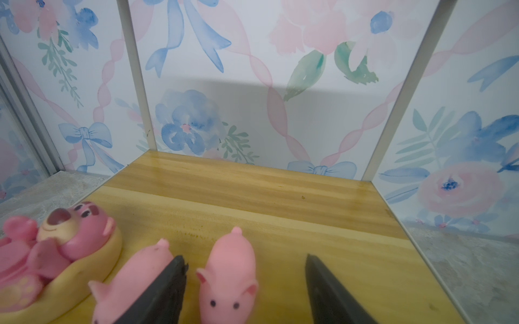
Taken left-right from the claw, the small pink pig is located 10 mm left.
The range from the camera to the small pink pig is 94 mm.
